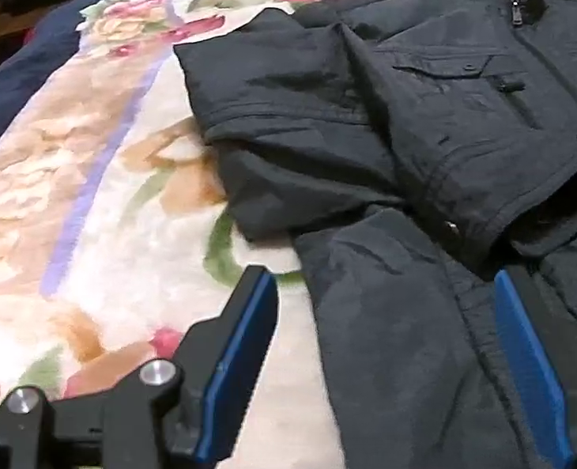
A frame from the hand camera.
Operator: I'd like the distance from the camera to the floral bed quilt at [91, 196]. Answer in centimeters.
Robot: 35.9 centimeters.
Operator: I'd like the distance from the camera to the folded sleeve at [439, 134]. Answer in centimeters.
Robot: 26.6 centimeters.
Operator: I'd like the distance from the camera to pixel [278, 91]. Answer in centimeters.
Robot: 31.5 centimeters.
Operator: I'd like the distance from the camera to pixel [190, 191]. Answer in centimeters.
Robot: 34.8 centimeters.
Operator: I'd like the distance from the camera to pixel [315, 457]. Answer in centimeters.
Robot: 19.3 centimeters.
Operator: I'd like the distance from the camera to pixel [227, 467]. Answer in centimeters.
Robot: 19.4 centimeters.
